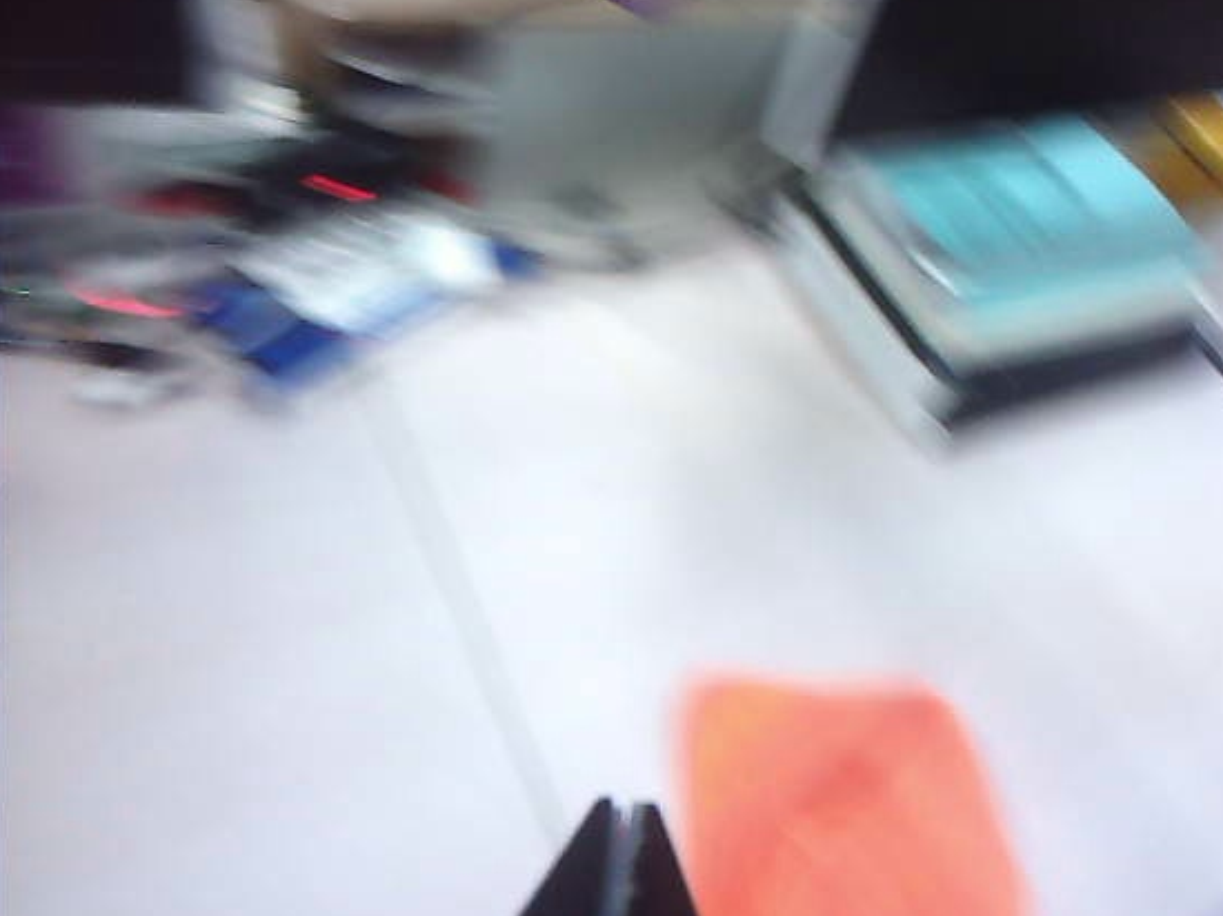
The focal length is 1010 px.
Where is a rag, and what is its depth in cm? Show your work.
Location: (850, 812)
Edge pixels: (683, 809), (1001, 809)
Size in the image = 1001 − 683 = 318 px
True size ≈ 17.0 cm
Distance = focal length × true size / size in the image = 1010 × 17.0 / 318 = 54.0 cm
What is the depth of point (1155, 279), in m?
0.755
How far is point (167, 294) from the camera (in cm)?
58.8
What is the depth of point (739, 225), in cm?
79.6
